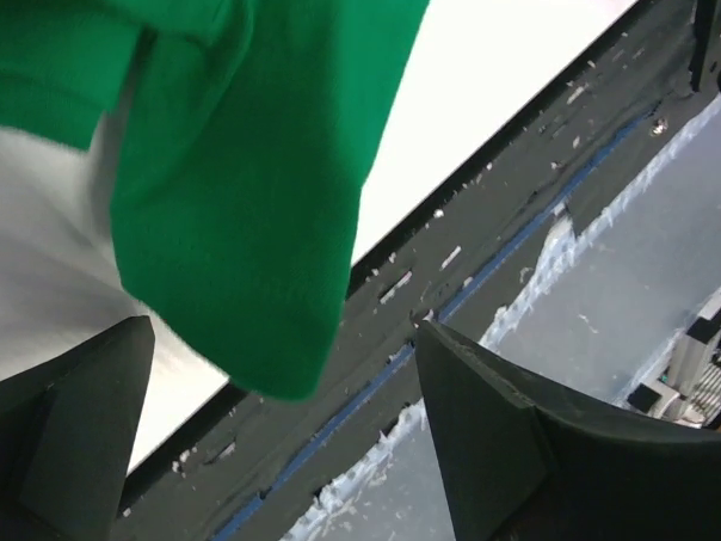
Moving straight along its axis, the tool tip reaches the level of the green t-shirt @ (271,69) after 2 cm.
